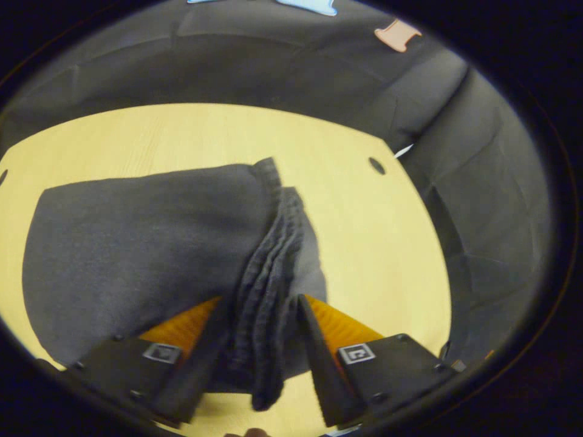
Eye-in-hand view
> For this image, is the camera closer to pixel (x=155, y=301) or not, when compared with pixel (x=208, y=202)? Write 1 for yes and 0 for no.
1
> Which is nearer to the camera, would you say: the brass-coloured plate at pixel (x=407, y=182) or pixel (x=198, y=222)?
No brass-coloured plate in view, so I can't say.
